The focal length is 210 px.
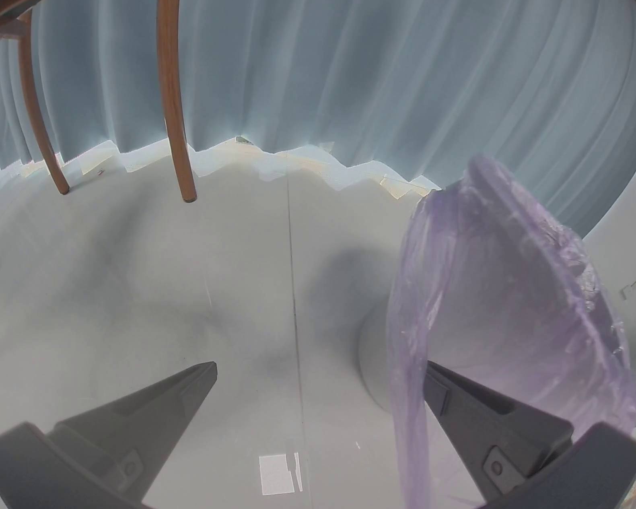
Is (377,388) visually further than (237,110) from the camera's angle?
No

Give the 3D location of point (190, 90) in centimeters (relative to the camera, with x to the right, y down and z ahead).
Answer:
(-25.2, -33.4, 31.1)

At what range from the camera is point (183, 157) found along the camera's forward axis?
0.284m

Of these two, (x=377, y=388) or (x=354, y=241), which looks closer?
(x=377, y=388)

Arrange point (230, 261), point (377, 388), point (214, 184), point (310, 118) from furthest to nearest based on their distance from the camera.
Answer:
point (310, 118) > point (214, 184) > point (230, 261) > point (377, 388)

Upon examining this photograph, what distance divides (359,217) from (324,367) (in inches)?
12.74

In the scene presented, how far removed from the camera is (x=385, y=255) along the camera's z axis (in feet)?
1.326

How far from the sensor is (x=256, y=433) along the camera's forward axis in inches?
6.87

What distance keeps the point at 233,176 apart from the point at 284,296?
1.009ft

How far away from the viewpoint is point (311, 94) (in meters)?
0.418

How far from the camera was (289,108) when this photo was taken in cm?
40.0

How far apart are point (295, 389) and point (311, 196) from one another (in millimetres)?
376

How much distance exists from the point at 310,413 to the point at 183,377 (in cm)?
19.8

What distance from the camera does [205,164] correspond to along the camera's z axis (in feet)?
1.427

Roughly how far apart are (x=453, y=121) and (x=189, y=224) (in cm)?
68.2

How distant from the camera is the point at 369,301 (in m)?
0.324

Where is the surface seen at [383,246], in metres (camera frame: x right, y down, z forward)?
(0.134, -0.016, 0.419)

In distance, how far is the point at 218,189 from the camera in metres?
0.393

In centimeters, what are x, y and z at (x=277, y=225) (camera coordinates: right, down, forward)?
(-7.2, -5.2, 37.2)

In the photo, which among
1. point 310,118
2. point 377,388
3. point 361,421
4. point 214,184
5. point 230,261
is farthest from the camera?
point 310,118

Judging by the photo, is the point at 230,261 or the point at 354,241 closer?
the point at 230,261

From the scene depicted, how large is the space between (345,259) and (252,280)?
166mm

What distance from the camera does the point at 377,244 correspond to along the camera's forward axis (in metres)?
0.417
